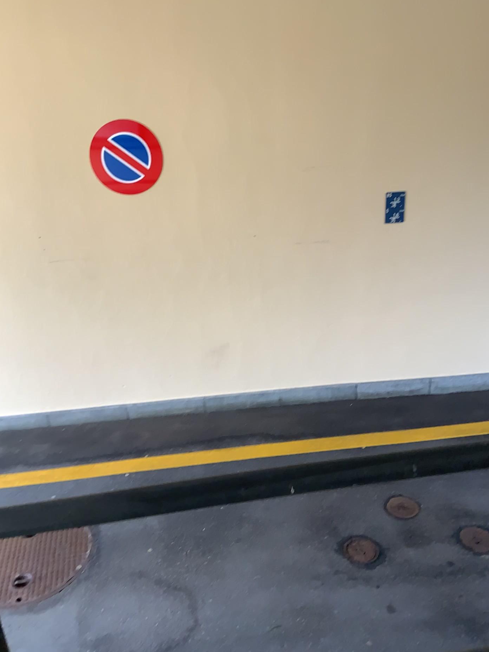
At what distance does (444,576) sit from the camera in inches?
115

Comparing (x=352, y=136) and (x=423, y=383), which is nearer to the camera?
(x=352, y=136)

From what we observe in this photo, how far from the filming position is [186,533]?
332cm

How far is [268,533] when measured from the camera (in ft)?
10.7

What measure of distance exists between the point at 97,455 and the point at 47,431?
0.48 meters

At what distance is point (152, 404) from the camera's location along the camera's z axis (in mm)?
4534

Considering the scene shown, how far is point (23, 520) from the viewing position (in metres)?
0.74

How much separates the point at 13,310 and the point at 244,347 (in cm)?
178

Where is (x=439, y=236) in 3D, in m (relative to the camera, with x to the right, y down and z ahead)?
(1.47, -0.67, 4.23)

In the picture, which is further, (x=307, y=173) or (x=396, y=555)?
(x=307, y=173)

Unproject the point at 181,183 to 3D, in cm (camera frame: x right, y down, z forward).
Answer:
(-45, -100, 395)

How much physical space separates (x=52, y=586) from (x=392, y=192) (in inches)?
131

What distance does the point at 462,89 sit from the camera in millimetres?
3839

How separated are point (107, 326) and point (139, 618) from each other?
2.16m

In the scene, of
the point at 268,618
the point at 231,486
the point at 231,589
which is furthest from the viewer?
the point at 231,589

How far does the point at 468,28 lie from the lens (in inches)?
146

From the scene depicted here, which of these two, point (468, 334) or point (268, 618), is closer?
point (268, 618)

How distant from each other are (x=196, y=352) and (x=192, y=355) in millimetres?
47

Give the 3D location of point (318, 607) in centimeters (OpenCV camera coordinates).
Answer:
(36, 138, 277)

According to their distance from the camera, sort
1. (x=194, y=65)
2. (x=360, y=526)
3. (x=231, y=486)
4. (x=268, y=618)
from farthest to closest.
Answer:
(x=194, y=65) → (x=360, y=526) → (x=268, y=618) → (x=231, y=486)

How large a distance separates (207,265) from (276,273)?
0.52 metres

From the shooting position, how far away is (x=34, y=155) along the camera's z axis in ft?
12.5

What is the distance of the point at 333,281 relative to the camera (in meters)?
4.31
